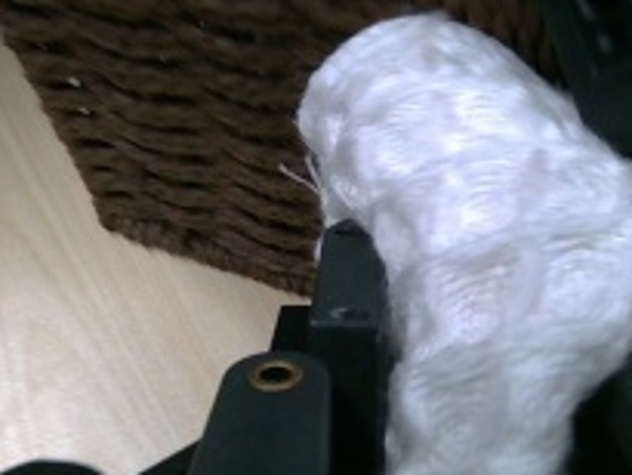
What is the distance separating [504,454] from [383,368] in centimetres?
1.6

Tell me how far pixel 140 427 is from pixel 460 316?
132 mm

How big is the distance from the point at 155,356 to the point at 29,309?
0.039 meters

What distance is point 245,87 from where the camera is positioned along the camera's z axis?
130mm

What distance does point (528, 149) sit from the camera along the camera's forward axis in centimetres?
6.6

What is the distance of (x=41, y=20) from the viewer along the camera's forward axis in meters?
0.135

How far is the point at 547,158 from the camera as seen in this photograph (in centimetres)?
6.6

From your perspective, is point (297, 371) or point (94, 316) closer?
point (297, 371)

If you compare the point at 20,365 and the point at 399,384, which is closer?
the point at 399,384

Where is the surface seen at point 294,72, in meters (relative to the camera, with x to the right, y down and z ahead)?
(-0.004, -0.030, 0.122)

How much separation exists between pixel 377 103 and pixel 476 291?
0.92 inches

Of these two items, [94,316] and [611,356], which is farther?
[94,316]

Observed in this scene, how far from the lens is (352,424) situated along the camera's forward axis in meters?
0.079

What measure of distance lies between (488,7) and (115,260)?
149 millimetres

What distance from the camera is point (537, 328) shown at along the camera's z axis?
6.5 cm

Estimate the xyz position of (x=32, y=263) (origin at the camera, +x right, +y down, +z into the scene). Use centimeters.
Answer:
(-8.2, 0.7, 20.2)

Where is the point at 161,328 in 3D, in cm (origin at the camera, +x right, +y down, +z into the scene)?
(-4.2, 2.5, 19.2)

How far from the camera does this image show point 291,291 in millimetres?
196

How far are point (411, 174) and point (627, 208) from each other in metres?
0.022

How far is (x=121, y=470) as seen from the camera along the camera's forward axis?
172 mm

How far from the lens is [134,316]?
19.4 cm
